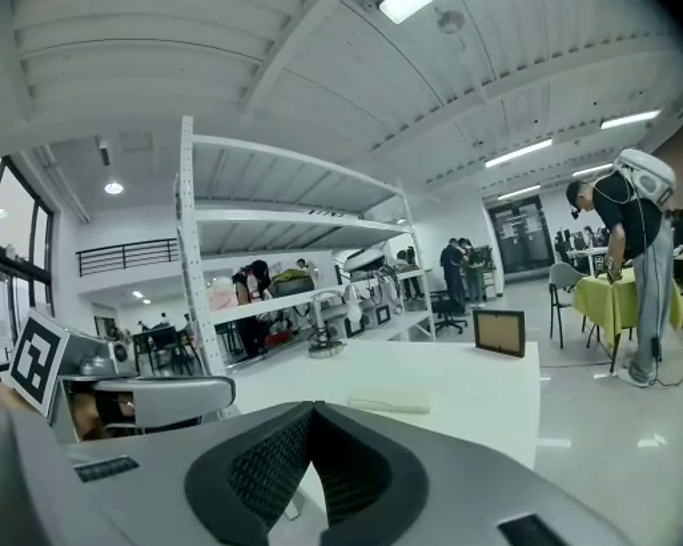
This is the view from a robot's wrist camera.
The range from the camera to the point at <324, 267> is four hundred thirty centimetres.
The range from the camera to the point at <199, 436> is five centimetres.
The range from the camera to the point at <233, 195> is one hundred thirty-two centimetres.
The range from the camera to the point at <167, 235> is four hundred sixty centimetres.
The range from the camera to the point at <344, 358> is sixty-eight centimetres.
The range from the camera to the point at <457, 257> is three hundred thirty centimetres.
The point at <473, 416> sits twenty-six centimetres from the camera.
